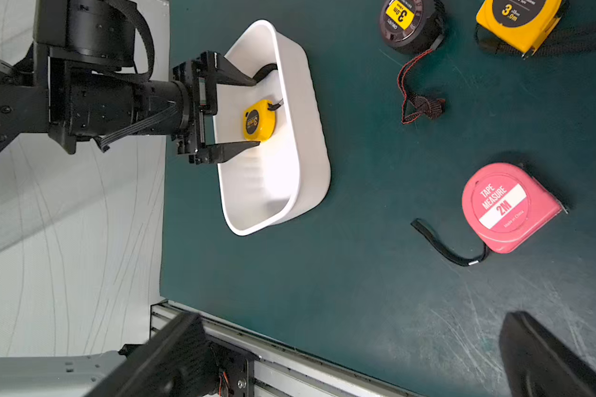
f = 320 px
Operator: Can you confirm the yellow tape measure at 259,121 lies to the right of the end effector? Answer in JSON.
Robot: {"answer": false}
Operator: In the approach direction, what's the distance between the fingertips and the yellow tape measure at 259,121 in m? Answer in JSON.
Robot: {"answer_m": 0.369}
